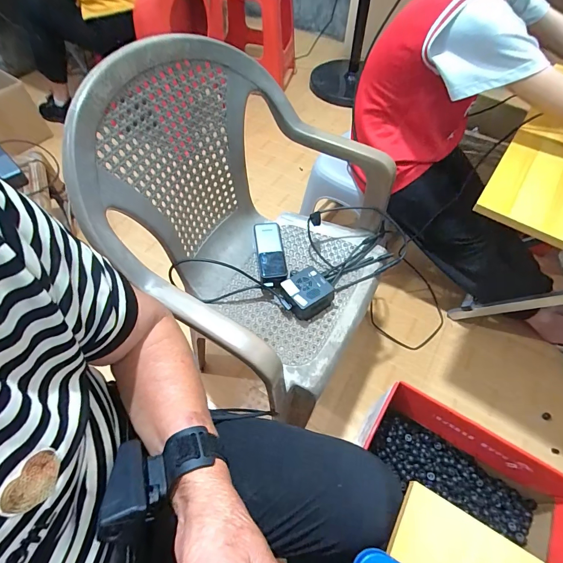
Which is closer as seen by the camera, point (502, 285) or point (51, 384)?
point (51, 384)

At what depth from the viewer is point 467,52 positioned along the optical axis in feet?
1.847

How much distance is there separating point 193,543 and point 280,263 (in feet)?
1.605

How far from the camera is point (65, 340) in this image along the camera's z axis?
22.8 centimetres

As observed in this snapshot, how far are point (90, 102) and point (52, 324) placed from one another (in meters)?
0.317

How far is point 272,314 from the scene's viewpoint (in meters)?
0.646

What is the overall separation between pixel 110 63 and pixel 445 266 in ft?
2.700

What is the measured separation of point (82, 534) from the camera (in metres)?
0.250

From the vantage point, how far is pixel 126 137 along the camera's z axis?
46.1 centimetres

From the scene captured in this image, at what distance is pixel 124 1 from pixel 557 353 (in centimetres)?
166.8

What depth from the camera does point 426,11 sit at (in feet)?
1.898

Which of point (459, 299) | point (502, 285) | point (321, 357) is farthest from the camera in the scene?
point (459, 299)

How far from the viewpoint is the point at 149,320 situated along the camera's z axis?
0.337 metres

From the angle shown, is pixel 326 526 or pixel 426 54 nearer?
pixel 326 526

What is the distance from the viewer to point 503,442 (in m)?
0.620

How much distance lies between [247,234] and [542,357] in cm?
88.2

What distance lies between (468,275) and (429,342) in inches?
8.34

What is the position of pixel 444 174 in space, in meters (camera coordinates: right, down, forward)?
(0.371, -0.244, 0.762)

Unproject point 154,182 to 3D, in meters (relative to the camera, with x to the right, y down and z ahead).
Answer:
(-0.195, -0.153, 0.518)

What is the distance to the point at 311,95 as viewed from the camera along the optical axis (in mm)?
1713

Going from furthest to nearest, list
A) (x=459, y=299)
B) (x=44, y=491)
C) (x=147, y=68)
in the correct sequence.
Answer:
(x=459, y=299) → (x=147, y=68) → (x=44, y=491)

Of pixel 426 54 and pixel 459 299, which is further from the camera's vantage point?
pixel 459 299

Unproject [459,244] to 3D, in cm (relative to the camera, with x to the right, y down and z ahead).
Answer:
(43.7, -9.0, 82.3)
